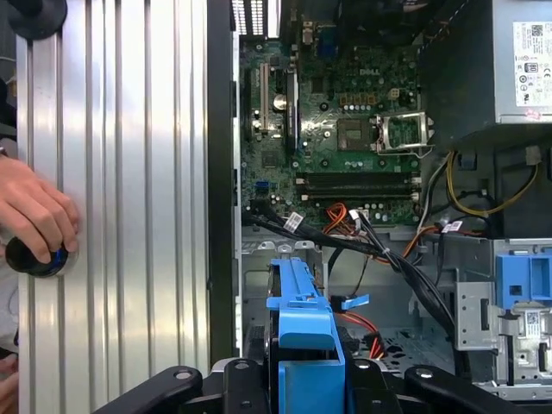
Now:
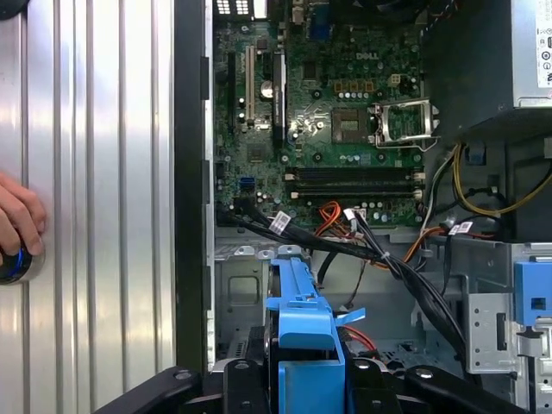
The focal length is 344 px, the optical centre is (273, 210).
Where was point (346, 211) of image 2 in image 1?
[351, 212]
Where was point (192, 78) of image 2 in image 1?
[223, 100]
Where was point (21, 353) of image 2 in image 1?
[58, 339]
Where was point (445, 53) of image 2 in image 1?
[439, 70]
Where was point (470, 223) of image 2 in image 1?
[460, 222]
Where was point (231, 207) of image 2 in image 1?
[248, 208]
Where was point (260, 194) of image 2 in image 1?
[273, 196]
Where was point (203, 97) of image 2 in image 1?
[232, 115]
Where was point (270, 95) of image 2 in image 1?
[282, 107]
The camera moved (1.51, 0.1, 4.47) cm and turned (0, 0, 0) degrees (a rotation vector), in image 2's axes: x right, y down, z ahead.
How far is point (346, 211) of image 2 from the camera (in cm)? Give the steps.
Match in image 1: (351, 212)
Lens distortion: small
With the camera's turn undone = (351, 212) rotated by (0, 0, 0) degrees = (351, 212)
Parallax in x = 351 - 346 = 5 px, too small to triangulate
Depth by eye ≈ 34.0 cm
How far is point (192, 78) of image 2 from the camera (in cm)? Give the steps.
Match in image 1: (223, 100)
Lens distortion: small
With the camera's turn undone = (223, 100) rotated by (0, 0, 0) degrees = (223, 100)
Parallax in x = 223 - 192 = 31 px
Pixels from centre = 223 - 273 = -50 px
Depth = (focal length · move right - pixels from centre · move ahead) / parallax = (344 · 1.51 - (-50) · 4.47) / 31 = (519.44 - (-223.5)) / 31 = 742.94 / 31 = 24.0 cm
